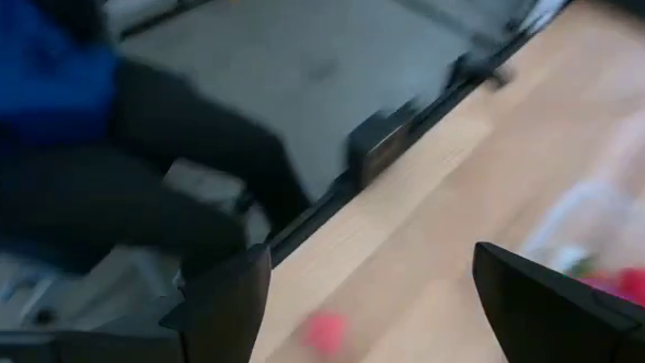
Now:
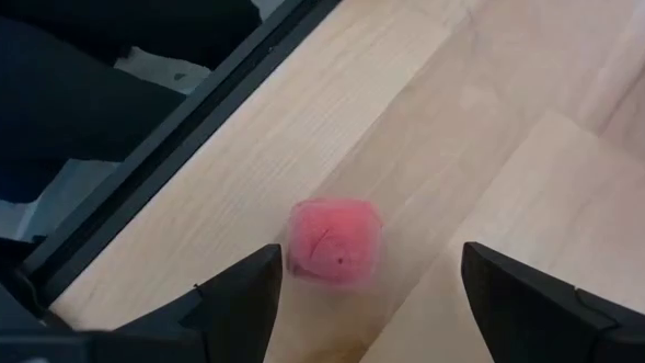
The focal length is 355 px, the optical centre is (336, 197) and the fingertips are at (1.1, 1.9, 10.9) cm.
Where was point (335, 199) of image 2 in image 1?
[328, 311]
